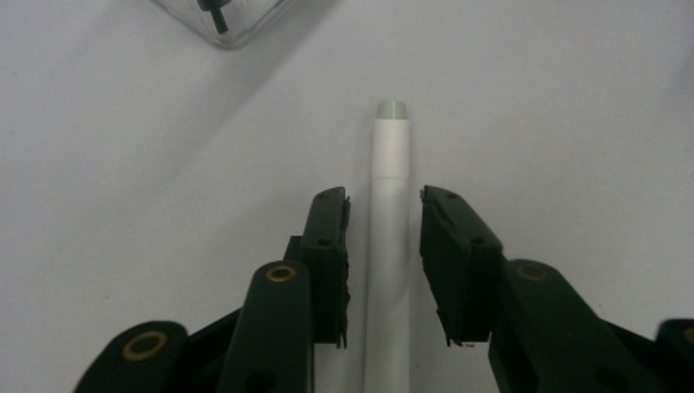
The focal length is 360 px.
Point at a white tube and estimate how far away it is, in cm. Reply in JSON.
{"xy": [387, 364], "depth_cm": 10.0}
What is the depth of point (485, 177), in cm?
12.5
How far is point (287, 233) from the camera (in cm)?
11.9
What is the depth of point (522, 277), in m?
0.07
